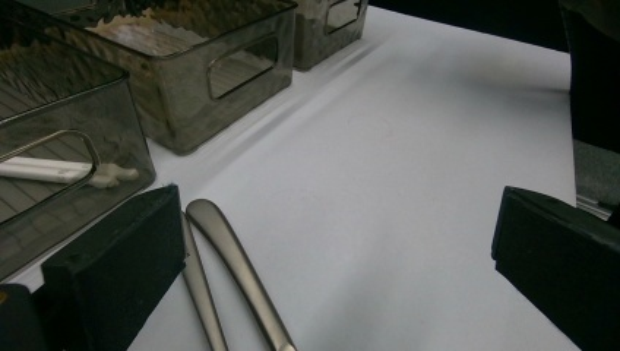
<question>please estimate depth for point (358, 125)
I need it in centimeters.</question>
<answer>28.7</answer>
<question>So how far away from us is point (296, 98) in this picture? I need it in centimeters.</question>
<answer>31.0</answer>
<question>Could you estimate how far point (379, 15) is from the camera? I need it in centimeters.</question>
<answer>50.4</answer>
